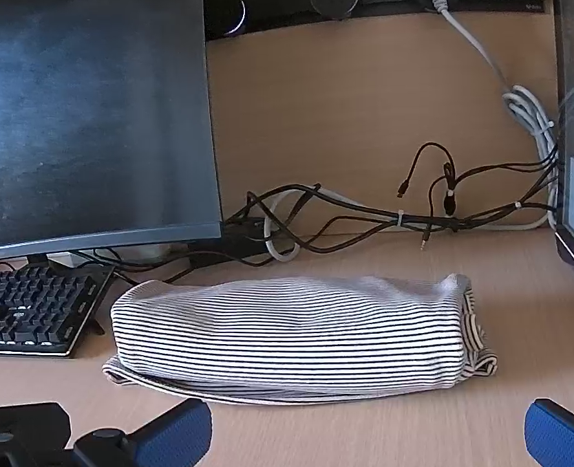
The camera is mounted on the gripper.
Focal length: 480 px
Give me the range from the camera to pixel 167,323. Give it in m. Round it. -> 0.37 metres.
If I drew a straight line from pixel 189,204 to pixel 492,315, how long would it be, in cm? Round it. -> 31 centimetres.
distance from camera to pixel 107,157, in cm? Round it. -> 48 centimetres.
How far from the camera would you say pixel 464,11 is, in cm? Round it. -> 53 centimetres.
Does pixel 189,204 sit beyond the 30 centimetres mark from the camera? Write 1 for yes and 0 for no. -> 1
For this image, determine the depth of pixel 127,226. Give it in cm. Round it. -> 49 centimetres.
